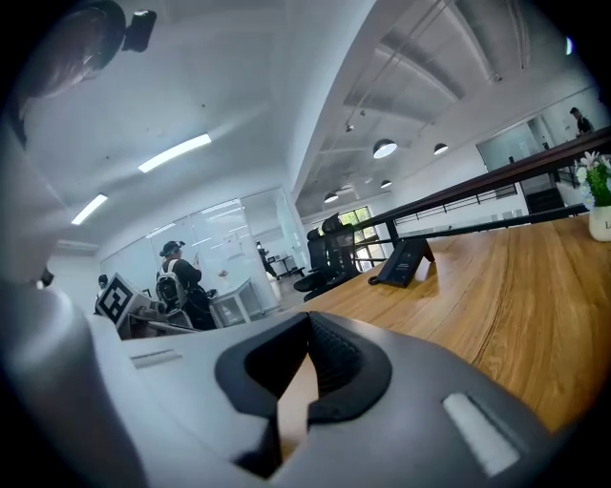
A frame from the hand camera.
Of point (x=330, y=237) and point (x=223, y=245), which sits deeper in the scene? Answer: point (x=223, y=245)
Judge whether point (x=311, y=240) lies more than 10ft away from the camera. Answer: no
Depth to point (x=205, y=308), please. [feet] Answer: 4.4ft
